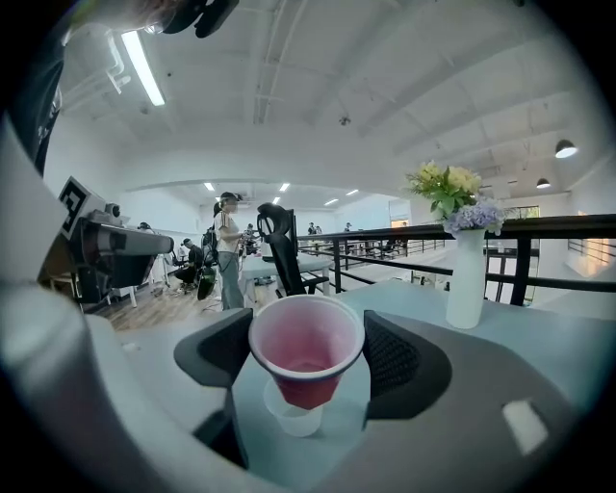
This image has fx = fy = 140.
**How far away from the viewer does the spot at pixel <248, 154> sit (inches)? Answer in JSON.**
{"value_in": 97.4}

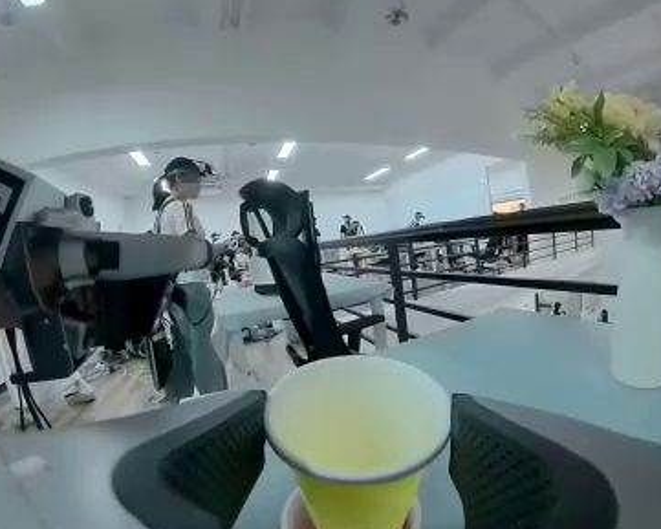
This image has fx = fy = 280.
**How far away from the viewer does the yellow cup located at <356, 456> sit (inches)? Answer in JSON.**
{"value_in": 3.2}

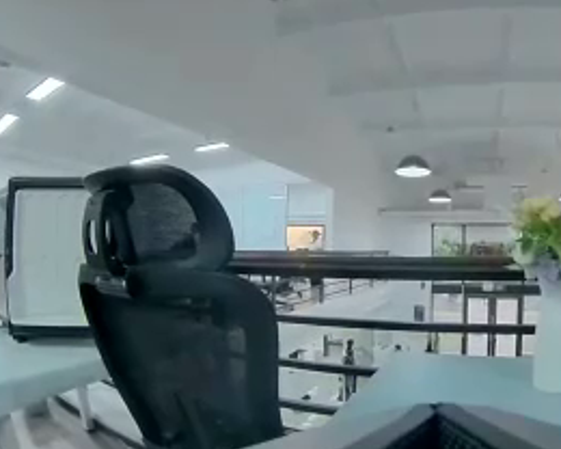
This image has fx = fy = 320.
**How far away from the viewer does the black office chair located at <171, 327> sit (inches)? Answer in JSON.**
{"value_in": 21.1}

